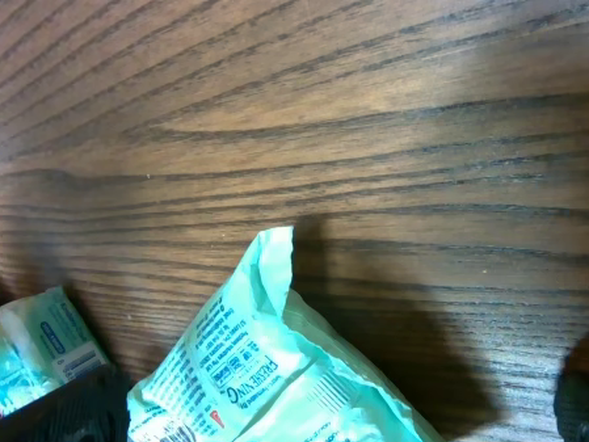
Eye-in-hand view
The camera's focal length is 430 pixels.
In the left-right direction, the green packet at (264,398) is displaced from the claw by two centimetres to the left.
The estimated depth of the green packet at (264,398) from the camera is ten centimetres.
